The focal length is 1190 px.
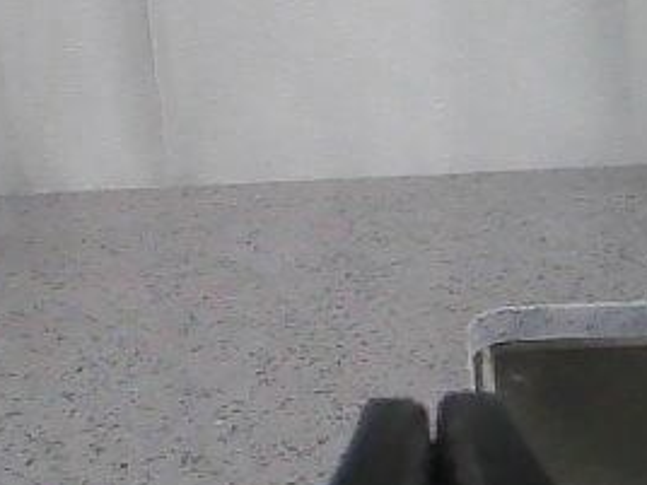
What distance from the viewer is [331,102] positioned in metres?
0.622

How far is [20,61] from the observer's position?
0.632 metres

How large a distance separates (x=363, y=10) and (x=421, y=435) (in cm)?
52.0

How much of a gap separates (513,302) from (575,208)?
0.104m

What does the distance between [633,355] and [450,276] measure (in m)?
0.084

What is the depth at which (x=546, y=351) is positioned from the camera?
18.41 inches

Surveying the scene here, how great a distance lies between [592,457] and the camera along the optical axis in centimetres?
44.2

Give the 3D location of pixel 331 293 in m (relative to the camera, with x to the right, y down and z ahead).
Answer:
(0.003, 0.021, 0.496)

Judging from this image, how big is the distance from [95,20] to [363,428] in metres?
0.541

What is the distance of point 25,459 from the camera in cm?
39.4

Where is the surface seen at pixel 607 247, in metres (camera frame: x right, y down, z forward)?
(0.124, 0.002, 0.519)

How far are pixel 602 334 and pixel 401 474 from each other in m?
0.388

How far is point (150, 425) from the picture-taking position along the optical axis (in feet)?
1.329

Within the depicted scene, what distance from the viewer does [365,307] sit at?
48.1 cm

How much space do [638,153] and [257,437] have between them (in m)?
0.312

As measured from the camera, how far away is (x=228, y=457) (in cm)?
38.3

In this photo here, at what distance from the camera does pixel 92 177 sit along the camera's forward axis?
64.8 centimetres

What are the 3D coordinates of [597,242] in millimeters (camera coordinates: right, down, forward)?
(121, 0, 525)
